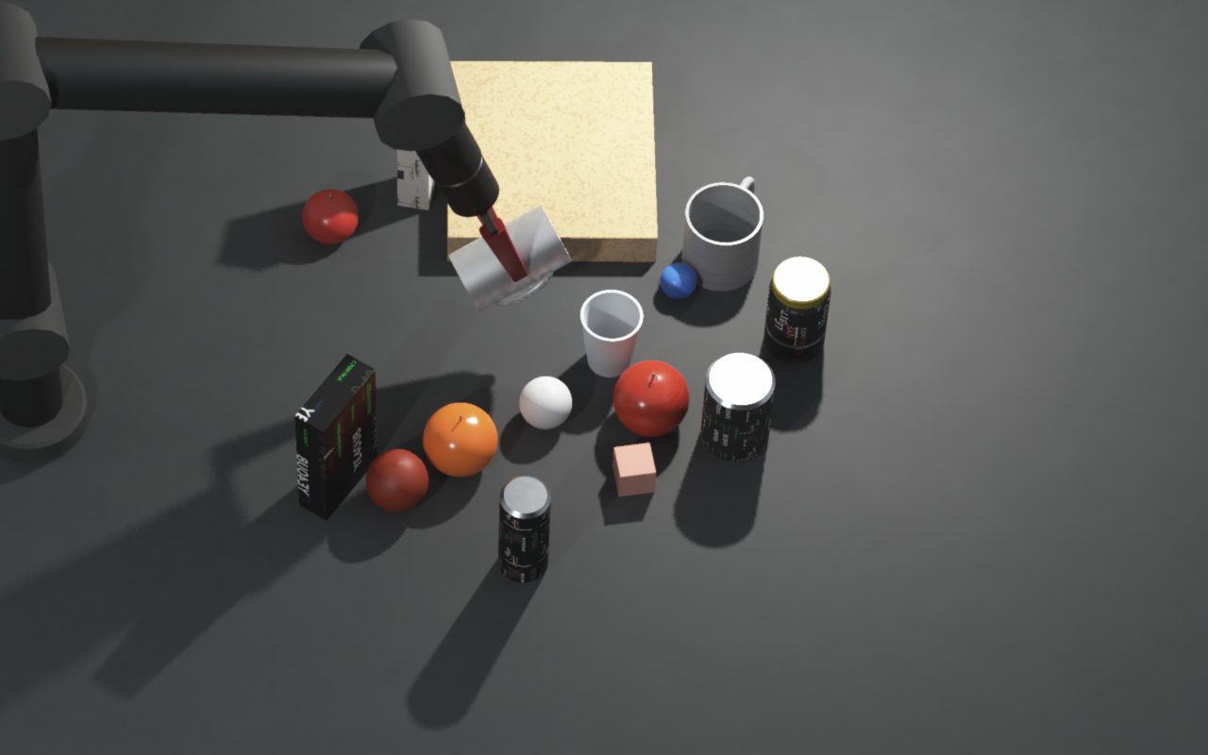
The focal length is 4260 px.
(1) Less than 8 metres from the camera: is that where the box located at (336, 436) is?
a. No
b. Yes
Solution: b
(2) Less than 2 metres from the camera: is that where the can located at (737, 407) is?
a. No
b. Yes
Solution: a
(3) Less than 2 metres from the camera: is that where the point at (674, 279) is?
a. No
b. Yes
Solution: a
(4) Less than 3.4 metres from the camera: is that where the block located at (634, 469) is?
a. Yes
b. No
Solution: b
